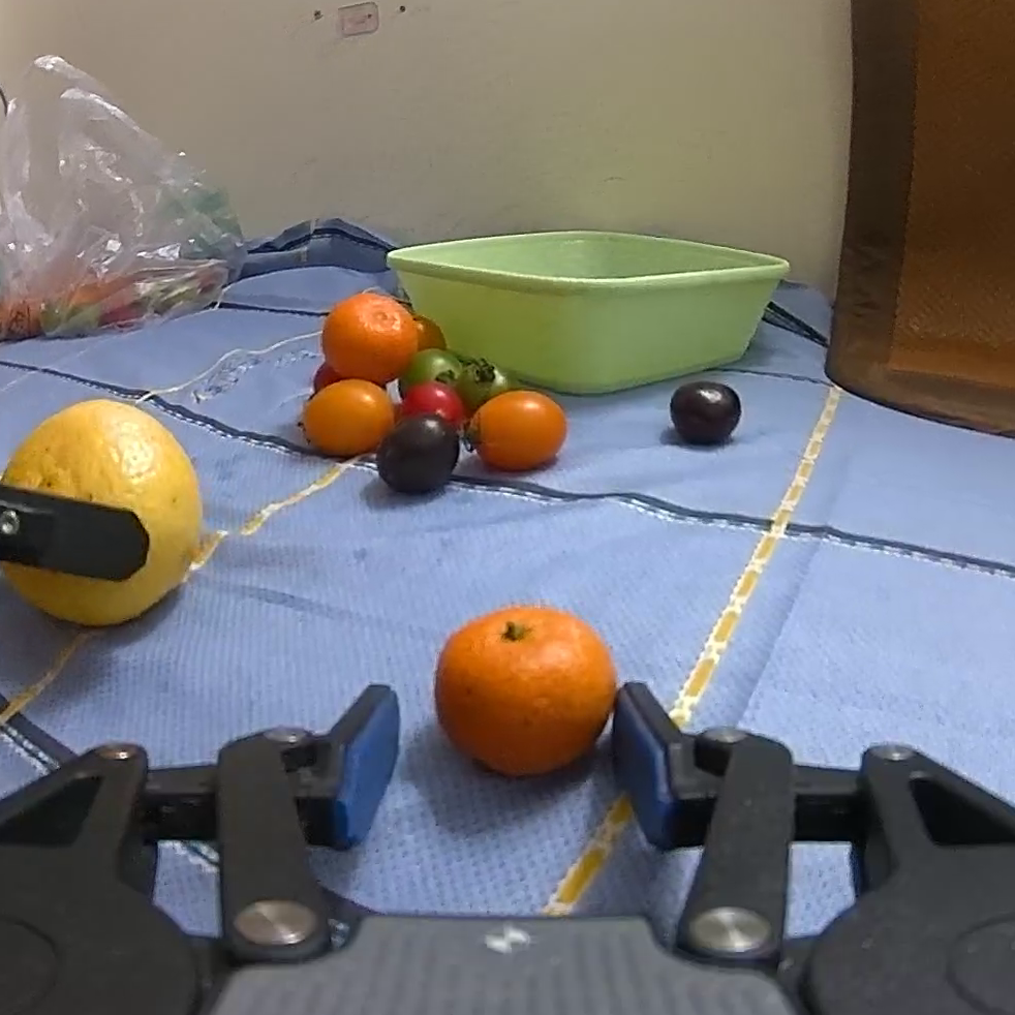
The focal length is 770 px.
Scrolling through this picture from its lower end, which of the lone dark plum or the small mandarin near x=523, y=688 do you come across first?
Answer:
the small mandarin
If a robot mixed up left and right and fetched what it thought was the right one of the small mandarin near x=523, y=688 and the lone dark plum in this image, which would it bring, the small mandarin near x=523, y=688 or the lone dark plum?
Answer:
the small mandarin
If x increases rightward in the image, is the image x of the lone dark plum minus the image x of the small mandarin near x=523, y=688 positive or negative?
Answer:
positive
